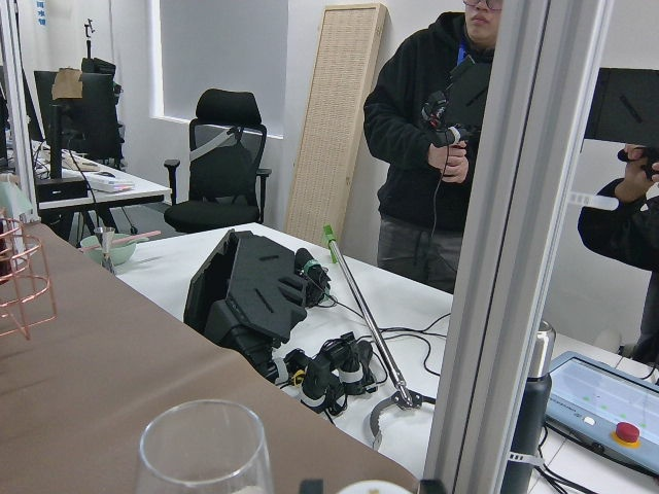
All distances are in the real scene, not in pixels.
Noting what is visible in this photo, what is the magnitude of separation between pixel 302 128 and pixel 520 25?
2.624m

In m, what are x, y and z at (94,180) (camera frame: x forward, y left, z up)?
(1.998, 0.993, 0.273)

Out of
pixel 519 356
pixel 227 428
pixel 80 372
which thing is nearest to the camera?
pixel 227 428

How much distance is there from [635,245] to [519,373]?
3.863 feet

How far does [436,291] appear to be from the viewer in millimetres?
1246

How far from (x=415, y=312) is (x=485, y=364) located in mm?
747

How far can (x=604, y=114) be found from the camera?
81.1 cm

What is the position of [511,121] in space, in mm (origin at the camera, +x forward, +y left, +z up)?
(330, -125, 86)

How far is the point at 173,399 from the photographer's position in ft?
1.911

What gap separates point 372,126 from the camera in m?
1.378

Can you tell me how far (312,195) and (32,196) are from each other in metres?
1.791

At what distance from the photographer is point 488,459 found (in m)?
0.394

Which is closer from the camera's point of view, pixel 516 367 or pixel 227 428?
pixel 227 428

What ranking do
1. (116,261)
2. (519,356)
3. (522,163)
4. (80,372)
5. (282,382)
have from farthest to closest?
(116,261)
(282,382)
(80,372)
(519,356)
(522,163)

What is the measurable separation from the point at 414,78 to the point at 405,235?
1.522ft

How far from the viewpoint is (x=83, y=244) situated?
1.206 meters

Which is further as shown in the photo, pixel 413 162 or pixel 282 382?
pixel 413 162

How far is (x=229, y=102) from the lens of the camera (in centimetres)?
310.7

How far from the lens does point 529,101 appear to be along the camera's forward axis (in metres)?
0.322

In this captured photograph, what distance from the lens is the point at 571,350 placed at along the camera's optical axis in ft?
3.262

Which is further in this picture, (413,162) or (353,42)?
(353,42)

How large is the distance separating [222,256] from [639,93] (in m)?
0.792

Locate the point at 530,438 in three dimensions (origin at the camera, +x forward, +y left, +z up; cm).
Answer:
(55.4, -23.3, -22.5)
